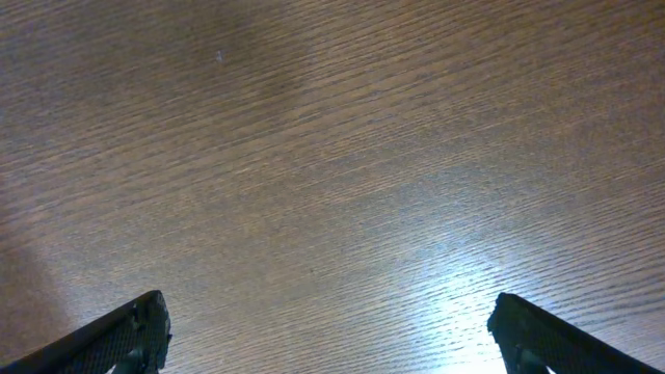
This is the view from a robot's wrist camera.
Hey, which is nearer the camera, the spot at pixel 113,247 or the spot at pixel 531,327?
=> spot at pixel 531,327
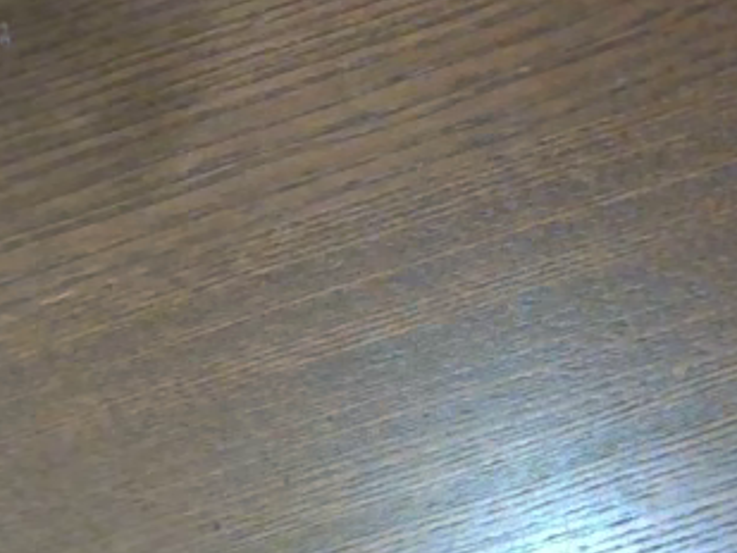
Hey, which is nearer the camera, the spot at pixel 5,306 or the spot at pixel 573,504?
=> spot at pixel 5,306
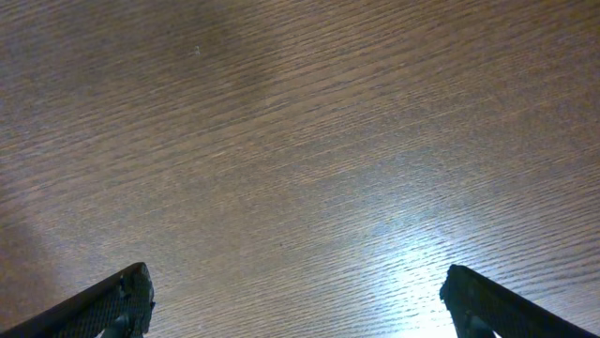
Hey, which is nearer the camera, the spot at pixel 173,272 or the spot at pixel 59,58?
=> spot at pixel 59,58
